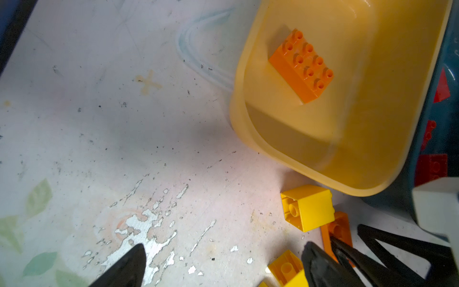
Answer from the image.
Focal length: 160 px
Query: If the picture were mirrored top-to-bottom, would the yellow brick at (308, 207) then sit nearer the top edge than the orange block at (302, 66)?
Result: yes
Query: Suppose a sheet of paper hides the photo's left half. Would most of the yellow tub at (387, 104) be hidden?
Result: no
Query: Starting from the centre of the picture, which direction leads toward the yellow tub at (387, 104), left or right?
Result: right
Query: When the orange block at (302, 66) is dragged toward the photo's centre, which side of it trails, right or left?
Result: right
